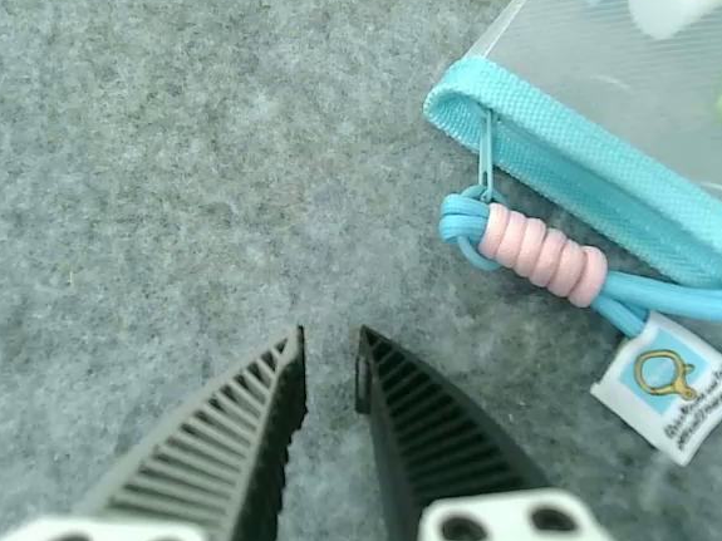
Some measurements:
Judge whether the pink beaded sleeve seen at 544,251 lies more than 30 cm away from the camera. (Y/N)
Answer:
N
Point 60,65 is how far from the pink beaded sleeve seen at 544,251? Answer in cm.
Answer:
About 15.7 cm, straight-line.
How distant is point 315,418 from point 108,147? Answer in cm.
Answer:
roughly 10.1 cm
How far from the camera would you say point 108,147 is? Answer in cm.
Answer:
Roughly 17.0 cm.
